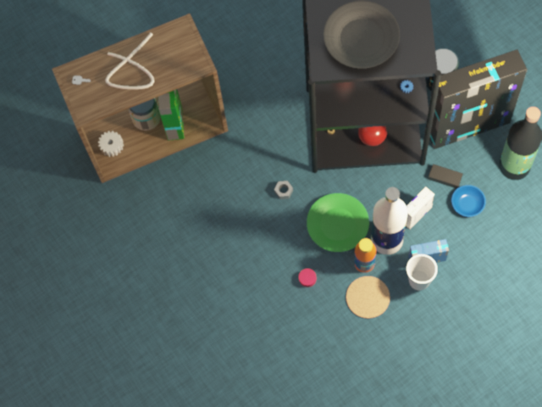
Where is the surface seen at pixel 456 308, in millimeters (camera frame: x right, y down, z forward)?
(433, 244, 2904)

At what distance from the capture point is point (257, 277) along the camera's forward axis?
2953 mm

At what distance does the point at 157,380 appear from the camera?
9.435 ft

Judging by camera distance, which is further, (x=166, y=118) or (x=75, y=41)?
(x=75, y=41)

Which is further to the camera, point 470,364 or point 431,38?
point 470,364

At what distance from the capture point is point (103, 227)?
3.02 meters

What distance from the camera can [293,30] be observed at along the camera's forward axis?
3.18 meters

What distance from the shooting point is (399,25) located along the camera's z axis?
103.46 inches

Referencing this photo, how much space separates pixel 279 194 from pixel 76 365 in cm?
62.7

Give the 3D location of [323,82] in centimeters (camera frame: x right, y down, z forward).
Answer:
(11.0, -25.2, 259.8)

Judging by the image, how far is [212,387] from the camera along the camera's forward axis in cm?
286.4

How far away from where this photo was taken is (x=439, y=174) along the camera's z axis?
300.3 cm

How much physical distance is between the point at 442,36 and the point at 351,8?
590 millimetres

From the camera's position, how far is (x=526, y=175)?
3.00 metres

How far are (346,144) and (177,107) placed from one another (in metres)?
0.43

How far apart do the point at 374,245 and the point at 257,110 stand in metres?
0.46

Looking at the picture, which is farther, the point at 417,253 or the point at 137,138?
the point at 137,138
